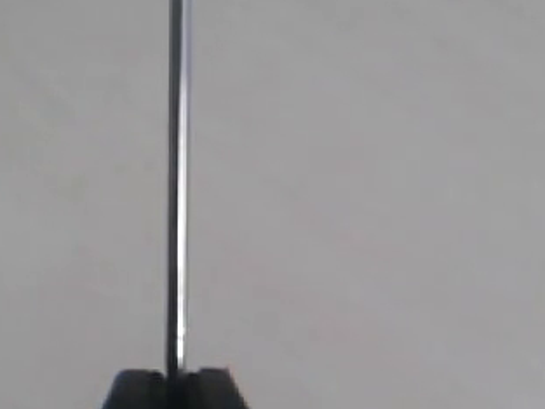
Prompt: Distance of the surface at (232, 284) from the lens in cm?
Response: 34.3

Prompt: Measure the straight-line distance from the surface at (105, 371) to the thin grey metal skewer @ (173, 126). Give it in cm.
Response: 10.1

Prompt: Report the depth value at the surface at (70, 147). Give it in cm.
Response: 33.4

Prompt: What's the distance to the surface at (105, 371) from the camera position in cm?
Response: 33.5

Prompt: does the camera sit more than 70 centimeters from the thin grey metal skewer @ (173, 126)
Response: No

